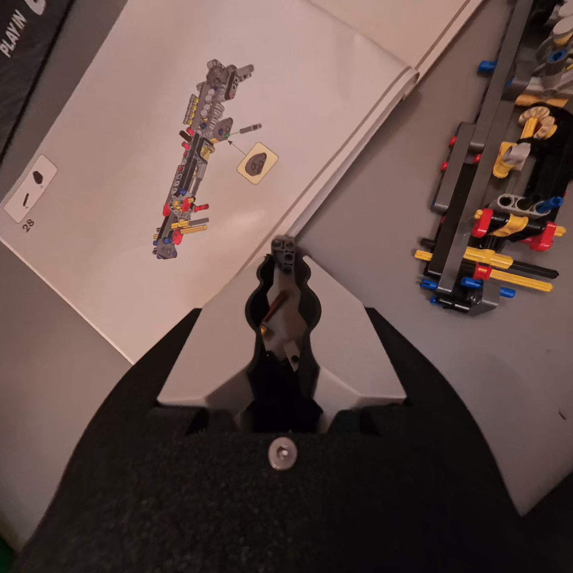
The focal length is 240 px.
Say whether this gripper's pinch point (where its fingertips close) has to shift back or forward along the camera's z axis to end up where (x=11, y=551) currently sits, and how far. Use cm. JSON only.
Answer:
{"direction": "forward", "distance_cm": 2.8}

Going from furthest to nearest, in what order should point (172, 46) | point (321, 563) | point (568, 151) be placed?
1. point (172, 46)
2. point (568, 151)
3. point (321, 563)

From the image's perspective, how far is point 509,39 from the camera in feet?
0.459

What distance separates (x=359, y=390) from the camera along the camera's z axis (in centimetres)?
6.6

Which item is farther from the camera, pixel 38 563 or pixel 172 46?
pixel 172 46

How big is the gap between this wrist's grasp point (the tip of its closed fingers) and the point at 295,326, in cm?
4.2

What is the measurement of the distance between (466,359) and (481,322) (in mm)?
24

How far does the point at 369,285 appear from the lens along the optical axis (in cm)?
15.5

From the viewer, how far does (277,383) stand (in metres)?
0.155

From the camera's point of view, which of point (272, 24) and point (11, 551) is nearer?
point (272, 24)

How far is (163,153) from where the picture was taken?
0.169m

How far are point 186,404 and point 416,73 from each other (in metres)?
0.197

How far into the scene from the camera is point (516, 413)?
0.142 m

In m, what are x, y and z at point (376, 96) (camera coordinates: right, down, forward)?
(0.053, -0.112, 0.141)

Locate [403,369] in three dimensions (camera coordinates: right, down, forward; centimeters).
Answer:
(3.5, 2.5, 7.2)

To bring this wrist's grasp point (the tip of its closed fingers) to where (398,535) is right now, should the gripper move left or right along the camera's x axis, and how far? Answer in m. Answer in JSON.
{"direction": "right", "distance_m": 0.019}

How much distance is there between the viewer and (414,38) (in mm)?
151

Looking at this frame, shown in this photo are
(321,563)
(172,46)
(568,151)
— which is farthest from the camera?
(172,46)

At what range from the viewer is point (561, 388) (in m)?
0.139

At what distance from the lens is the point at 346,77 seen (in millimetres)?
148

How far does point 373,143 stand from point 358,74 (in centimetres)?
4.0

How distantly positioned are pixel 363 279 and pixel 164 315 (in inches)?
5.45

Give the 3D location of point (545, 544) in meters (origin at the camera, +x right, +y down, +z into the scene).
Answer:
(0.137, 0.136, 0.126)

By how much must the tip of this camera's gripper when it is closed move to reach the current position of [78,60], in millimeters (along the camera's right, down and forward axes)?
(-160, -160, 33)

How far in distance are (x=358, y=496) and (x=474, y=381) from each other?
144mm

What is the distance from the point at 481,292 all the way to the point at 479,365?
0.166ft

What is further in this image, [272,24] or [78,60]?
[78,60]
